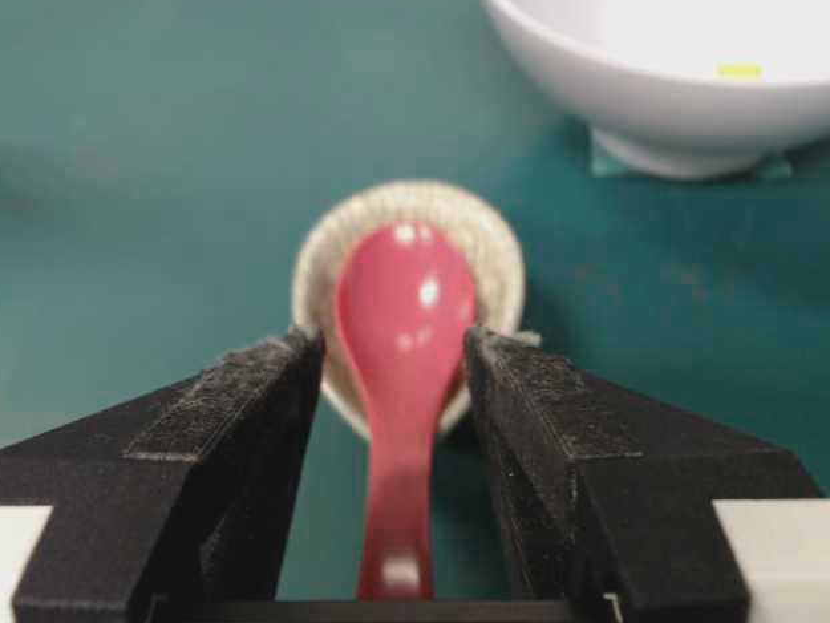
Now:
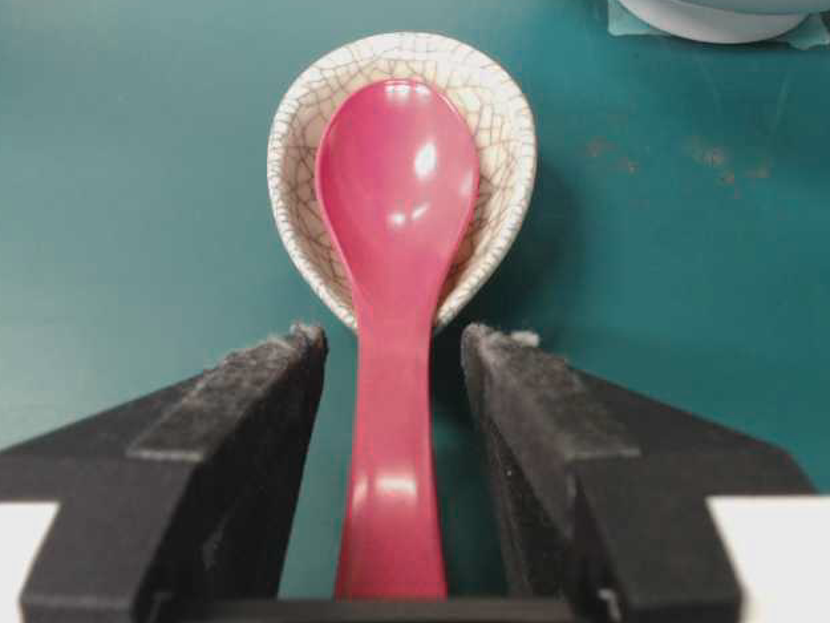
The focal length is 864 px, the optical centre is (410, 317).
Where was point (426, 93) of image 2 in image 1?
[429, 233]
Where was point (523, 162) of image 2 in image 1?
[513, 290]
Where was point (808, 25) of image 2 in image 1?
[771, 162]
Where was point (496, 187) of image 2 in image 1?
[489, 312]
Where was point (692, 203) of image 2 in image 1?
[669, 318]
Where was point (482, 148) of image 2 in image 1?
[478, 278]
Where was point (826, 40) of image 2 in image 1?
[788, 173]
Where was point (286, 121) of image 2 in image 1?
[308, 259]
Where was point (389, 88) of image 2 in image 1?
[398, 230]
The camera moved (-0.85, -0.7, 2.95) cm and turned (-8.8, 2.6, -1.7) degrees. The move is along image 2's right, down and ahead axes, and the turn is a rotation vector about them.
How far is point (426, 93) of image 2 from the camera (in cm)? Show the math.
Match in image 1: (429, 233)
Lens distortion: small
Corrected for the turn = (429, 233) rotated by (8.8, -2.6, 1.7) degrees = (394, 96)
Disparity in x = 394 - 426 = -32 px
Pixels from centre = 394 - 410 = -16 px
Depth = (focal length * move right - pixels from centre * move ahead) / disparity = (864 * (-0.85) - (-16) * 2.95) / (-32) = (-734.4 - (-47.2)) / (-32) = -687.2 / (-32) = 21.5 cm
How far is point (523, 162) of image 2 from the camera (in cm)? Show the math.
Match in image 1: (513, 290)
Lens distortion: small
Corrected for the turn = (513, 290) rotated by (8.8, -2.6, 1.7) degrees = (477, 158)
Disparity in x = 477 - 523 = -46 px
Pixels from centre = 477 - 410 = 67 px
Depth = (focal length * move right - pixels from centre * move ahead) / disparity = (864 * (-0.85) - 67 * 2.95) / (-46) = (-734.4 - 197.65) / (-46) = -932.05 / (-46) = 20.3 cm
